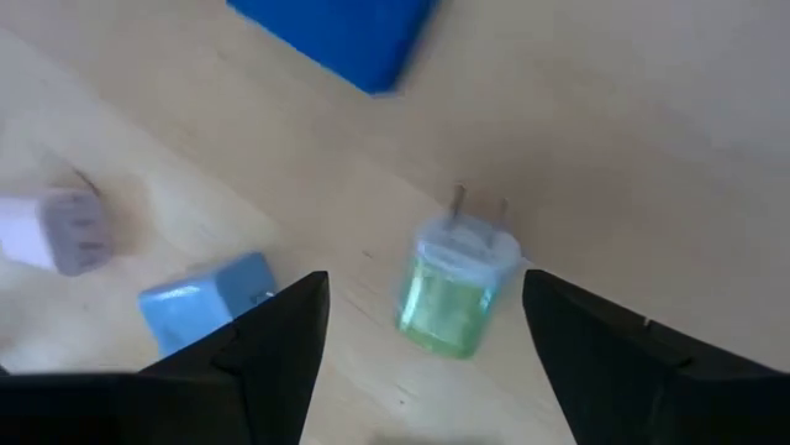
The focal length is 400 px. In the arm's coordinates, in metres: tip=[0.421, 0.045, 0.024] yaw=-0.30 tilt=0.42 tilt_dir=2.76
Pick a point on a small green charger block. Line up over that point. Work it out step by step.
Small green charger block: pixel (457, 287)
Spot straight below the gripper: (437, 281)
Error right in the picture ≈ 0.006 m
Error up in the picture ≈ -0.001 m
Picture right, in the arm's axes = (cos(yaw), sin(yaw)) = (cos(-0.30), sin(-0.30)) = (0.955, -0.296)
Picture up, in the arm's axes = (-sin(yaw), cos(yaw)) = (0.296, 0.955)
Move = error right * picture right + error up * picture up = 0.006 * (0.955, -0.296) + (-0.001) * (0.296, 0.955) = (0.005, -0.003) m
Target = tip + move = (0.421, 0.045) + (0.005, -0.003) = (0.426, 0.042) m
Distance to move = sqrt(0.005^2 + (-0.003)^2) = 0.006 m
Already lined up (within 0.02 m)? 0.006 < 0.02, so yes
